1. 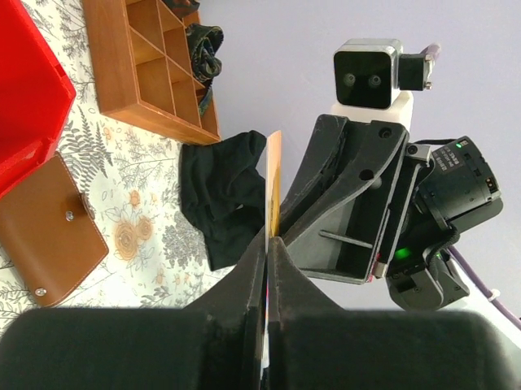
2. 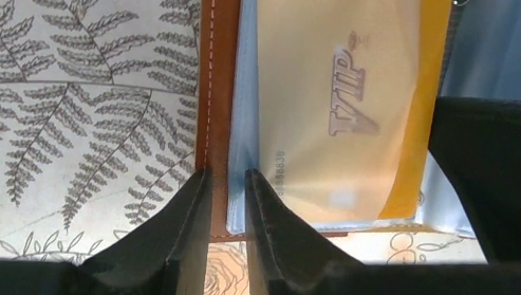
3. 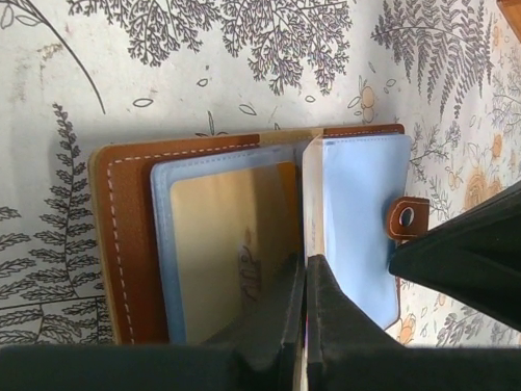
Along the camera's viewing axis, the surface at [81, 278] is 12 cm out.
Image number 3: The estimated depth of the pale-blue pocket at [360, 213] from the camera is 19 cm.
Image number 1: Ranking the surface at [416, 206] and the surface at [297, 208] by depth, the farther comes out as the surface at [416, 206].
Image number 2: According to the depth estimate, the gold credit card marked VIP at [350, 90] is 14 cm from the camera.
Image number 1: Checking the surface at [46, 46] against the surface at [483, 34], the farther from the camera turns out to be the surface at [483, 34].
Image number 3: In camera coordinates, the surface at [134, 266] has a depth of 11 cm.
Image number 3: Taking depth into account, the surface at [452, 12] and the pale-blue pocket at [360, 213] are 15 cm apart.
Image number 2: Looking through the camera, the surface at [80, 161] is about 14 cm away.
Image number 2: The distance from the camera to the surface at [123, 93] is 14 cm.
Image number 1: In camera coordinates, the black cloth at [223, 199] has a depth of 61 cm.
